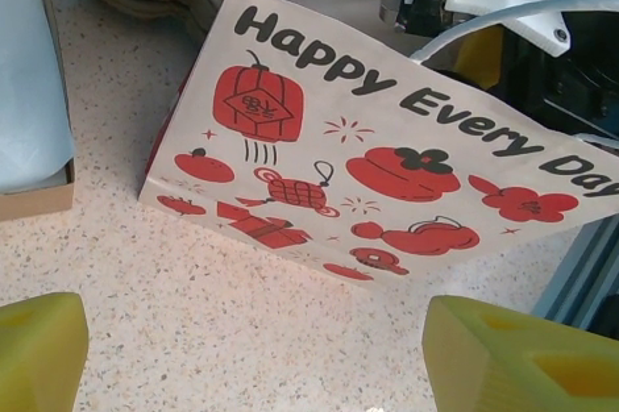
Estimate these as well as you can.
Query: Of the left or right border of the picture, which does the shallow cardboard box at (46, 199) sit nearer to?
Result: left
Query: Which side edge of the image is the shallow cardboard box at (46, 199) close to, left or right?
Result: left
